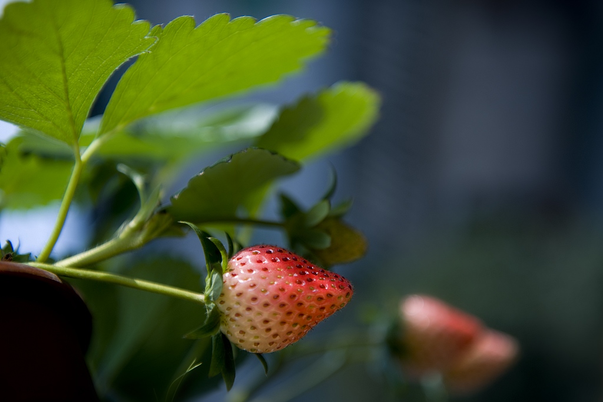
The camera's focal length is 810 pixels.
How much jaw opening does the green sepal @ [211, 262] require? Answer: approximately 0.2in
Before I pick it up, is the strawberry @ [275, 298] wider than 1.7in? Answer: no
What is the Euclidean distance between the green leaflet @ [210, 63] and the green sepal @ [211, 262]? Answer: approximately 1.9in
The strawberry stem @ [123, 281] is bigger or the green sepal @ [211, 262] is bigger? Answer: the strawberry stem
